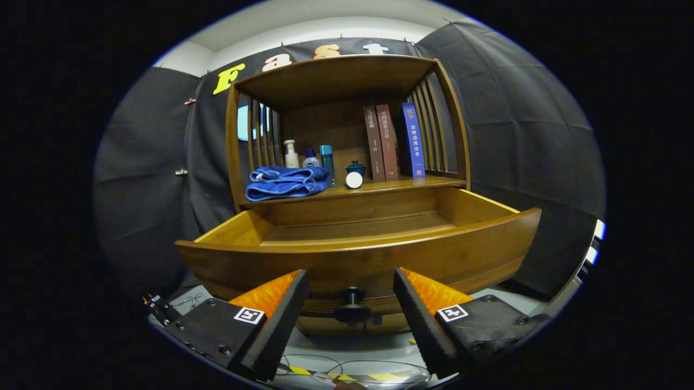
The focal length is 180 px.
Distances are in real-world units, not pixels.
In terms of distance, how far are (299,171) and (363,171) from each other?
0.248 m

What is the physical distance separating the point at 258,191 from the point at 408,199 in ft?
1.205

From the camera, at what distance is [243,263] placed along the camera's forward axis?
14.0cm

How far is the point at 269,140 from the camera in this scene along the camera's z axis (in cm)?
54.8

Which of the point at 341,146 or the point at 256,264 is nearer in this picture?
the point at 256,264

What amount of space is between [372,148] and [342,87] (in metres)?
0.264

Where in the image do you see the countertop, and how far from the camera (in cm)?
(379, 187), 37.5 cm

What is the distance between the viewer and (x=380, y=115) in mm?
471

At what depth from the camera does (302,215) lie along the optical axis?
47.0 cm

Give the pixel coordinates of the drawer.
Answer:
[358, 244]

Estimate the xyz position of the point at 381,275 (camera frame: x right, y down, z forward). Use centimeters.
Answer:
(2.7, 7.3, 14.1)

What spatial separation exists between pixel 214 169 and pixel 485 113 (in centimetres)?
169.3

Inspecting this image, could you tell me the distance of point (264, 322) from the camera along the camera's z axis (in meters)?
0.061

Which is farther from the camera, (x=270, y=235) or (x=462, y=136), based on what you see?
(x=270, y=235)

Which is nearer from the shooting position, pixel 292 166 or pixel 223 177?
pixel 292 166

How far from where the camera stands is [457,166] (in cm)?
35.1

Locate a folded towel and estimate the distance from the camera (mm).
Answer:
(287, 182), 358 mm

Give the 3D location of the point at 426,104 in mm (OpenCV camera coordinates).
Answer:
(236, -351, 440)

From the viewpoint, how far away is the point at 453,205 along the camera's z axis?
36.5cm

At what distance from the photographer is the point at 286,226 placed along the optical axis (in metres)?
0.481
